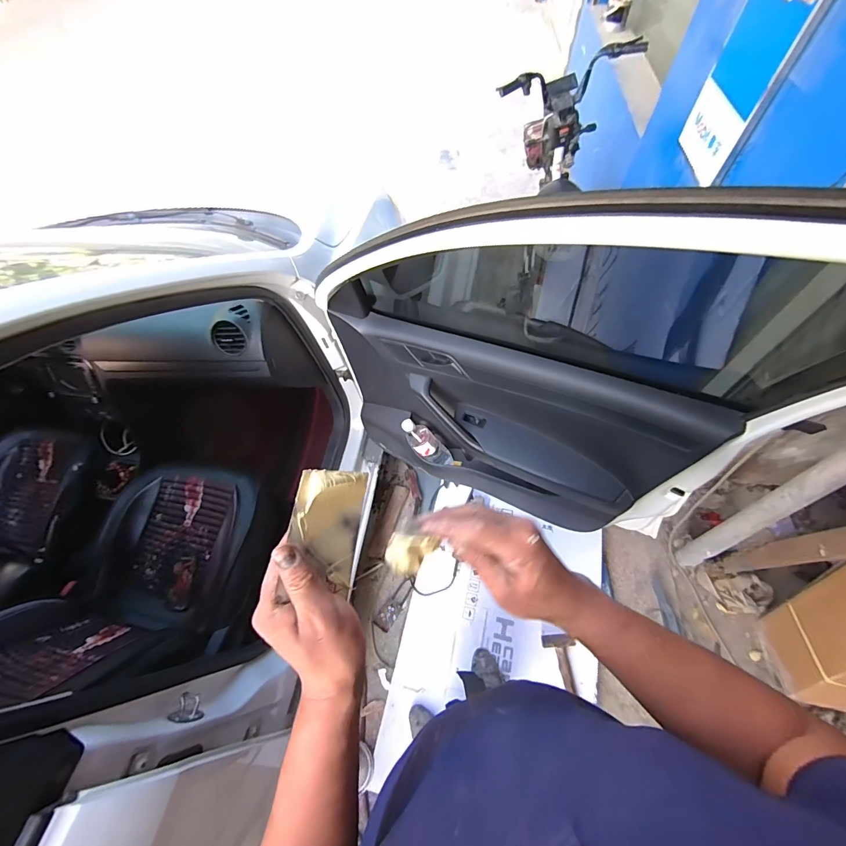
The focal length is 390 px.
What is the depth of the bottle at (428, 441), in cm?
114.7
